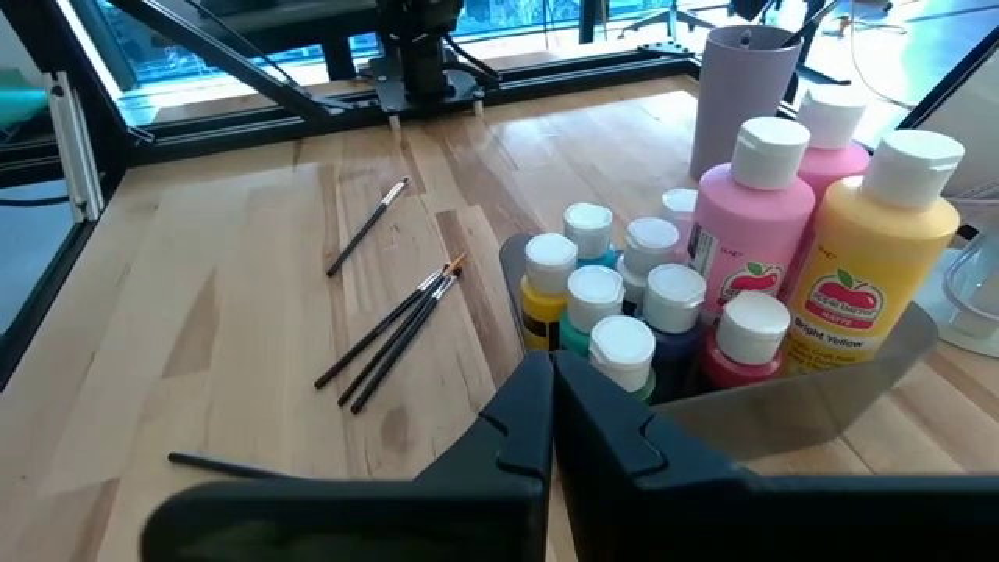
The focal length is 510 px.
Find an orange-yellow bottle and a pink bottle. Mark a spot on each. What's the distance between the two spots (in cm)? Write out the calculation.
Orange-yellow bottle: pixel (882, 256), depth ≈ 20.9 cm
Pink bottle: pixel (759, 234), depth ≈ 22.3 cm
Gap in the image plane ≈ 4.6 cm
Depth gap = 22.3 − 20.9 = 1.4 cm
Total distance = √(gap in the image plane² + depth gap²) = √(4.6² + 1.4²) = 4.8 cm
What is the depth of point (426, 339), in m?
0.36
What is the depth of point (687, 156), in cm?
54.4
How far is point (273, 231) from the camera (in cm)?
46.7
